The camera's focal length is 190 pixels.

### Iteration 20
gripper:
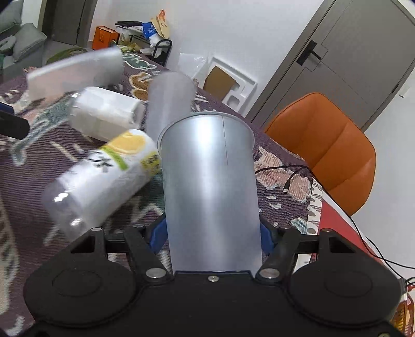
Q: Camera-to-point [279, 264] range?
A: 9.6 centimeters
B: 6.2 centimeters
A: B
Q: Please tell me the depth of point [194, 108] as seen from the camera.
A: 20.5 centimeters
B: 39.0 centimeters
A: B

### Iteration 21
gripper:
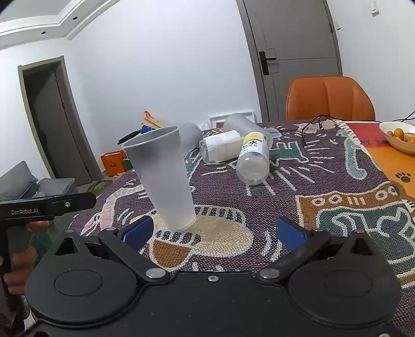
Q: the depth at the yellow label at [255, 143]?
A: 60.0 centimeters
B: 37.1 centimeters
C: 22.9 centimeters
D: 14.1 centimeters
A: B
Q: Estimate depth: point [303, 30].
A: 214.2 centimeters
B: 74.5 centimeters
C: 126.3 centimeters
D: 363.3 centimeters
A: C
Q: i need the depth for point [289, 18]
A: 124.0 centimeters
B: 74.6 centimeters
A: A
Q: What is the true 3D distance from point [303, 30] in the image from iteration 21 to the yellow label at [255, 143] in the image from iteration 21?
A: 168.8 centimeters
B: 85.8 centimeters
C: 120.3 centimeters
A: A
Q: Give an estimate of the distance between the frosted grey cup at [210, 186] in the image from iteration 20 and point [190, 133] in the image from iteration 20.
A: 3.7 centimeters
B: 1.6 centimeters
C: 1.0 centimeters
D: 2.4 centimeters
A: A
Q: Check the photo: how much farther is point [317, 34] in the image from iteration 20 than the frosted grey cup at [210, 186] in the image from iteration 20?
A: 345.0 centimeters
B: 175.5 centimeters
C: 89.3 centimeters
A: C
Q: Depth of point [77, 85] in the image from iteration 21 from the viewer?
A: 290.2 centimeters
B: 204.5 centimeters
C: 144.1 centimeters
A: B
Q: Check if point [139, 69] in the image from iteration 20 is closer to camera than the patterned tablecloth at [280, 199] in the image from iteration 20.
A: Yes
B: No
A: B
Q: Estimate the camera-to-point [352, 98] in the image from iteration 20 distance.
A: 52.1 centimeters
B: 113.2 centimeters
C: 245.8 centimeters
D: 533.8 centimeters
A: B
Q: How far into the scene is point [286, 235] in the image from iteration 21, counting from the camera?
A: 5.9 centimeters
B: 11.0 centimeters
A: B
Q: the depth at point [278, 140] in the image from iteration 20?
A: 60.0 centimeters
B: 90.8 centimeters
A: A
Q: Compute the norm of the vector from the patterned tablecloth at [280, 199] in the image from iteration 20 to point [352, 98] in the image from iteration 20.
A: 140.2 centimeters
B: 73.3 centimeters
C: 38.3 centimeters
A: A
